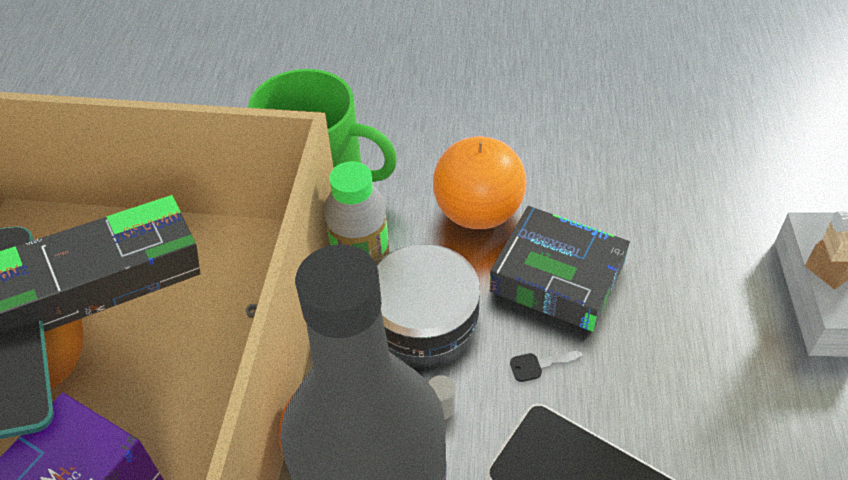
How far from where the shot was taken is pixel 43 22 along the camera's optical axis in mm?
912

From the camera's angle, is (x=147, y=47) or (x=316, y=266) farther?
(x=147, y=47)

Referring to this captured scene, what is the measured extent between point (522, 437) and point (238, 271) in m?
0.262

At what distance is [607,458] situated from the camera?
22.68 inches

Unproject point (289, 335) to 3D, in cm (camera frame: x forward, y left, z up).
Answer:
(58.0, 9.0, -6.4)

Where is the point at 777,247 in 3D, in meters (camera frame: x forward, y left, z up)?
(0.692, -0.282, -0.006)

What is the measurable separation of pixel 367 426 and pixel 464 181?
1.109 ft

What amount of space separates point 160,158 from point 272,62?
21.7 cm

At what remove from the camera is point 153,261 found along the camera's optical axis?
1.866 ft

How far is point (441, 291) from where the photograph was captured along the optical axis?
2.078 ft

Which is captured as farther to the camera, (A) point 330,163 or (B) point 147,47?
(B) point 147,47

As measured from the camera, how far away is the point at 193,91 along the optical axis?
0.835 m

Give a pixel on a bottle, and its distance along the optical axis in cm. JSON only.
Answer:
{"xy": [356, 211], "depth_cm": 62.1}

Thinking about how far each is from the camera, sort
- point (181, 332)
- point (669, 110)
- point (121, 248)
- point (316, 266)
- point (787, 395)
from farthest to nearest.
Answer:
point (669, 110) → point (181, 332) → point (787, 395) → point (121, 248) → point (316, 266)

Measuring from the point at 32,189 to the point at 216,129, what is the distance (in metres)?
0.199

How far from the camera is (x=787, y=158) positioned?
2.485 ft

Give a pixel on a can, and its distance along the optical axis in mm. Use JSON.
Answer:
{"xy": [427, 299], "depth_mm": 629}

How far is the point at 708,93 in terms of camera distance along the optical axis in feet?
2.669

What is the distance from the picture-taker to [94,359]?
2.107 ft
